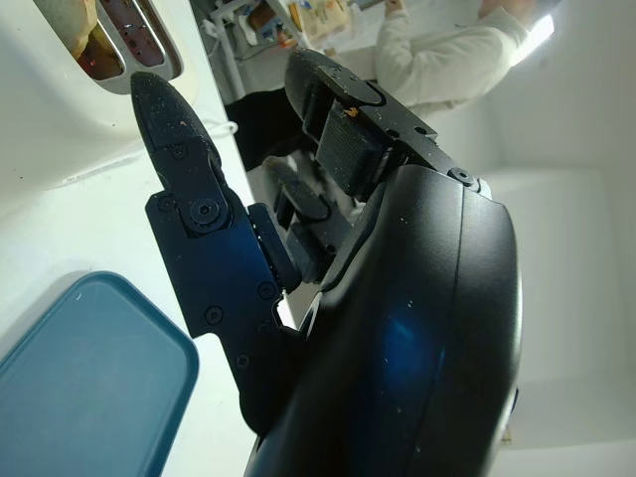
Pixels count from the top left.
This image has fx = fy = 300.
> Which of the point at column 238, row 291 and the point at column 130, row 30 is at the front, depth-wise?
The point at column 238, row 291.
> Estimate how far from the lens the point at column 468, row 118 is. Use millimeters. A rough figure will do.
2843 mm.
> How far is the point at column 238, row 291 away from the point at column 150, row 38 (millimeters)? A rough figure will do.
184 mm.
